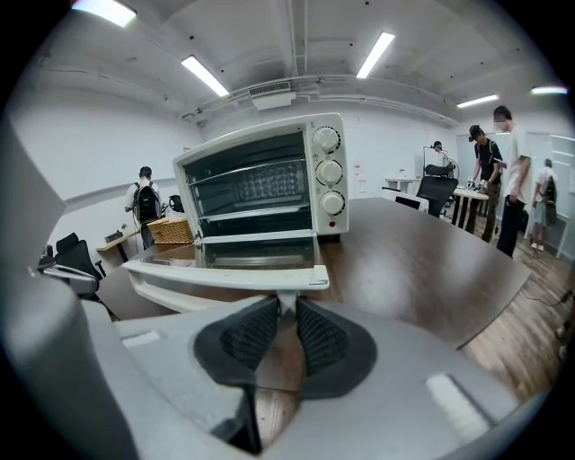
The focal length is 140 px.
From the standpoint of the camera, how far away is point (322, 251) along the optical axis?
28.1 centimetres

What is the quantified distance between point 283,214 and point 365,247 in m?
0.199

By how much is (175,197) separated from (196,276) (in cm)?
213.0

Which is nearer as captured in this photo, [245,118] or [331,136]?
[331,136]

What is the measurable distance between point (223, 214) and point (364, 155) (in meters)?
3.858

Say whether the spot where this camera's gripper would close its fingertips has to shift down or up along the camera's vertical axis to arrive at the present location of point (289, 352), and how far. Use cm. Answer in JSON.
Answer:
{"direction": "down", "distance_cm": 6.9}

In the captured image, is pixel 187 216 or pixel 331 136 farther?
pixel 187 216

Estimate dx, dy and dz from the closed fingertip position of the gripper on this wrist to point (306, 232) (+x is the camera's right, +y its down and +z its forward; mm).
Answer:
(48, -51, 199)

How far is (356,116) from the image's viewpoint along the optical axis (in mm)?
2596

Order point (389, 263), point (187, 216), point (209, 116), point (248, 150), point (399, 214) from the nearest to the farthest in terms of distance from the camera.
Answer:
point (389, 263)
point (248, 150)
point (187, 216)
point (399, 214)
point (209, 116)

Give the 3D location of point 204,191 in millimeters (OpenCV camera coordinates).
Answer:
(-255, -120, 363)

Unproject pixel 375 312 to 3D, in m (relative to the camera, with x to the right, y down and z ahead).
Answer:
(0.105, 0.098, 0.133)

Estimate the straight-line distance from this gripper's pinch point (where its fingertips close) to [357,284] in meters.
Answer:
0.133

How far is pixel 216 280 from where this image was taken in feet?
0.359

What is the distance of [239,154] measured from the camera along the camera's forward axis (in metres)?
0.294

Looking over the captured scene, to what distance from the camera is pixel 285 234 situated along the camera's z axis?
318 millimetres

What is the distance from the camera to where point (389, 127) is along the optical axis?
2.535 meters

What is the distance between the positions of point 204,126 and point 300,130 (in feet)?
15.181

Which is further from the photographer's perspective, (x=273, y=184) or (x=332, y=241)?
(x=273, y=184)

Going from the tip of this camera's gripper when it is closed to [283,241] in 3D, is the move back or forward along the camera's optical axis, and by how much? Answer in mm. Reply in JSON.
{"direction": "forward", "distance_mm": 210}

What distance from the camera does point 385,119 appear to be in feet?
8.100

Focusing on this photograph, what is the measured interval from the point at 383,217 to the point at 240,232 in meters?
0.463

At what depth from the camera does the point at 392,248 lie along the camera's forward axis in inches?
9.59

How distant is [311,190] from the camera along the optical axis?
0.266 metres

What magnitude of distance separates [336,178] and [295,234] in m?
0.150

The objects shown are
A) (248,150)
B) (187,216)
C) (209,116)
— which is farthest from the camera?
(209,116)

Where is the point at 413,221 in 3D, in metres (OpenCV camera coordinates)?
(0.403, -0.032, 0.345)
